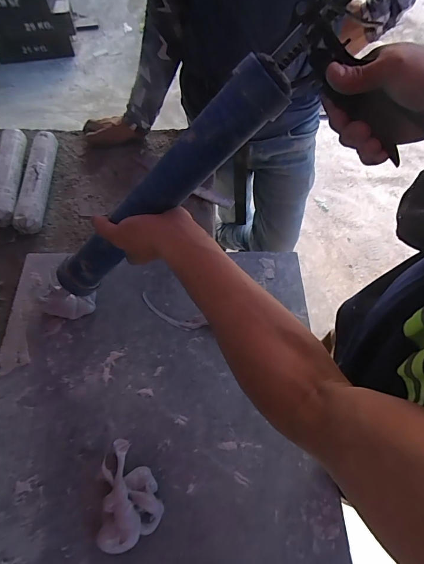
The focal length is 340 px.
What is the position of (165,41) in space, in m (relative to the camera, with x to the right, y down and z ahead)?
(-0.093, -0.480, 0.665)

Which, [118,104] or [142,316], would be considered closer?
[142,316]

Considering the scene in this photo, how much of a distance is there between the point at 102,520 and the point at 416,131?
1.776 ft

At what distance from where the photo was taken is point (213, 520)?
421 millimetres

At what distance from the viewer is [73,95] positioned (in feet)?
6.91

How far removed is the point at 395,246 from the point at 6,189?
4.967ft

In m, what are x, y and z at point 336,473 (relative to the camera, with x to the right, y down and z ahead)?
(0.089, 0.138, 0.245)

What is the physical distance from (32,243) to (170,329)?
1.065ft

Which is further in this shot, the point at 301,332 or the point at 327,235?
the point at 327,235

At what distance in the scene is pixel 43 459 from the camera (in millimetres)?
447

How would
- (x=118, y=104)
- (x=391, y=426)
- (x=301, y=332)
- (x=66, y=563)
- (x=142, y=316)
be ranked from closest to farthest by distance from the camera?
1. (x=391, y=426)
2. (x=301, y=332)
3. (x=66, y=563)
4. (x=142, y=316)
5. (x=118, y=104)

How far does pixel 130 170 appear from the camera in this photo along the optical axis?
2.389 ft

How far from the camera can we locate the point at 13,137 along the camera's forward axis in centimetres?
72.0

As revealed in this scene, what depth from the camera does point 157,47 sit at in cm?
66.7

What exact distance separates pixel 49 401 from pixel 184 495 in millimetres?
232

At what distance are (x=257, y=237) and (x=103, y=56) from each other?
7.063 ft

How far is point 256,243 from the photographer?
1.01 m

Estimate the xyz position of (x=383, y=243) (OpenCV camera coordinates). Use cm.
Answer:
(77.7, -17.6, 155.4)

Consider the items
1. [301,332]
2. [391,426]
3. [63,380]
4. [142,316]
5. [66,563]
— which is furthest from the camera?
[142,316]

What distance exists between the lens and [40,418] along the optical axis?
47.1cm

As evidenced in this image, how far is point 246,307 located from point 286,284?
0.912 feet

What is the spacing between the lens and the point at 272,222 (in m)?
0.97

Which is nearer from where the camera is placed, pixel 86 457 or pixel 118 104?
pixel 86 457
